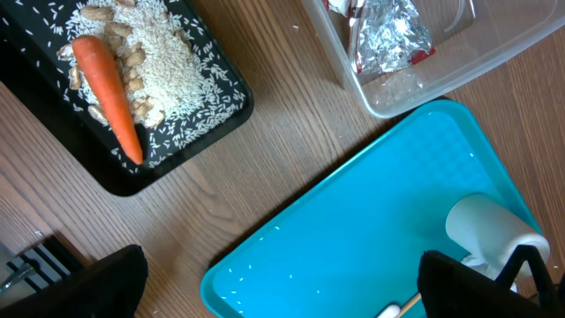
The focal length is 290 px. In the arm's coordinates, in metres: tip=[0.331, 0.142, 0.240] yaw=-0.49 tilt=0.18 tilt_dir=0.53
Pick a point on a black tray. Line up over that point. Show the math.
Black tray: pixel (221, 115)
Going straight down, the gripper lands at: (263, 124)
Gap right in the picture ≈ -0.048 m
Gap up in the picture ≈ 0.011 m
Picture right, in the arm's axes = (cos(yaw), sin(yaw)) = (cos(-0.49), sin(-0.49)) = (0.882, -0.471)
Picture up, in the arm's axes = (-sin(yaw), cos(yaw)) = (0.471, 0.882)
Move = gap right * picture right + gap up * picture up = -0.048 * (0.882, -0.471) + 0.011 * (0.471, 0.882) = (-0.037, 0.032) m
Target = tip + move = (0.331, 0.142) + (-0.037, 0.032) = (0.294, 0.174) m
Distance to move = sqrt((-0.037)^2 + 0.032^2) = 0.049 m
Lined up before moving (within 0.02 m)? 0.049 >= 0.02, so no
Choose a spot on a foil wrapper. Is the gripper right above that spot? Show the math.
Foil wrapper: pixel (394, 35)
Going straight down, the gripper lands at: (263, 124)
Gap right in the picture ≈ 0.130 m
Gap up in the picture ≈ 0.094 m
Picture right, in the arm's axes = (cos(yaw), sin(yaw)) = (cos(-0.49), sin(-0.49)) = (0.882, -0.471)
Picture up, in the arm's axes = (-sin(yaw), cos(yaw)) = (0.471, 0.882)
Move = gap right * picture right + gap up * picture up = 0.130 * (0.882, -0.471) + 0.094 * (0.471, 0.882) = (0.159, 0.022) m
Target = tip + move = (0.331, 0.142) + (0.159, 0.022) = (0.490, 0.164) m
Distance to move = sqrt(0.159^2 + 0.022^2) = 0.161 m
Lined up (within 0.02 m)? 0.161 >= 0.02, so no
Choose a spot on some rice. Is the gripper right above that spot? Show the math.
Rice: pixel (168, 61)
Going straight down, the gripper lands at: (263, 124)
Gap right in the picture ≈ -0.098 m
Gap up in the picture ≈ 0.068 m
Picture right, in the arm's axes = (cos(yaw), sin(yaw)) = (cos(-0.49), sin(-0.49)) = (0.882, -0.471)
Picture up, in the arm's axes = (-sin(yaw), cos(yaw)) = (0.471, 0.882)
Move = gap right * picture right + gap up * picture up = -0.098 * (0.882, -0.471) + 0.068 * (0.471, 0.882) = (-0.054, 0.106) m
Target = tip + move = (0.331, 0.142) + (-0.054, 0.106) = (0.277, 0.248) m
Distance to move = sqrt((-0.054)^2 + 0.106^2) = 0.119 m
Lined up (within 0.02 m)? 0.119 >= 0.02, so no
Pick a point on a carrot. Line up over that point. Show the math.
Carrot: pixel (105, 93)
Going straight down, the gripper lands at: (263, 124)
Gap right in the picture ≈ -0.154 m
Gap up in the picture ≈ 0.038 m
Picture right, in the arm's axes = (cos(yaw), sin(yaw)) = (cos(-0.49), sin(-0.49)) = (0.882, -0.471)
Picture up, in the arm's axes = (-sin(yaw), cos(yaw)) = (0.471, 0.882)
Move = gap right * picture right + gap up * picture up = -0.154 * (0.882, -0.471) + 0.038 * (0.471, 0.882) = (-0.118, 0.106) m
Target = tip + move = (0.331, 0.142) + (-0.118, 0.106) = (0.213, 0.248) m
Distance to move = sqrt((-0.118)^2 + 0.106^2) = 0.159 m
Lined up before moving (within 0.02 m)? 0.159 >= 0.02, so no
